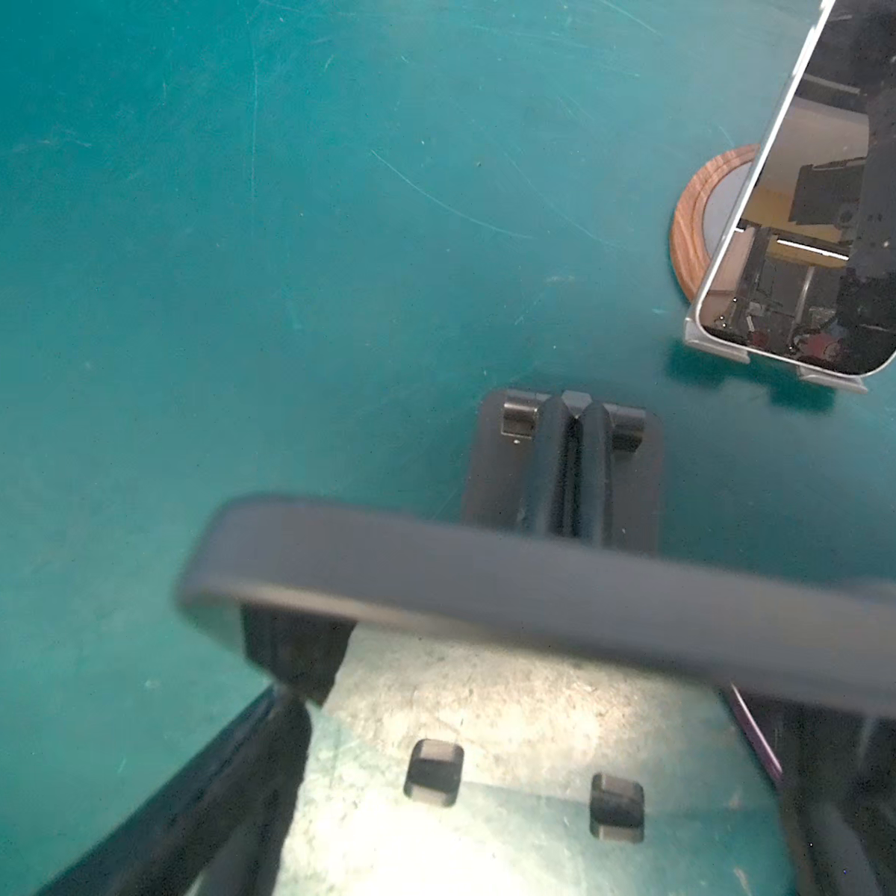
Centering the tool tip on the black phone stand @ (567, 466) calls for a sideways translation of 1.3 cm right.
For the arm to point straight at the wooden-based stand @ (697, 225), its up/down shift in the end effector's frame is 6.8 cm up.
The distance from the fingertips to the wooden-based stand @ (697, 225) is 17.3 cm.
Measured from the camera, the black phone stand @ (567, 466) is 14.2 cm away.
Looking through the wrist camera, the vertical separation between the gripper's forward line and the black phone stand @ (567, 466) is 1.7 cm up.
